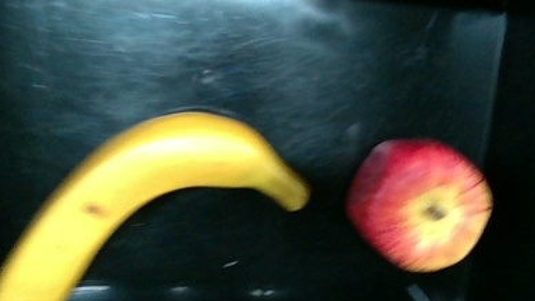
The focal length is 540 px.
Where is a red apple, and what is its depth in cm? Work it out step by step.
Location: (418, 201)
Edge pixels: (364, 161), (474, 243)
Size in the image = sqrt((474 - 364)^2 + (243 - 161)^2) = 137 px
Actual size: about 7.1 cm
Depth = focal length * actual size / size in the image = 540 * 7.1 / 137 = 28.0 cm
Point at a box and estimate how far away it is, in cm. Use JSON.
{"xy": [42, 9], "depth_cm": 27.8}
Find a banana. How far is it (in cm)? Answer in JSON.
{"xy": [178, 150], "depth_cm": 26.9}
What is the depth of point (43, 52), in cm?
28.3
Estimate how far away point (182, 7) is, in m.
0.286
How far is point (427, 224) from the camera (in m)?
0.266
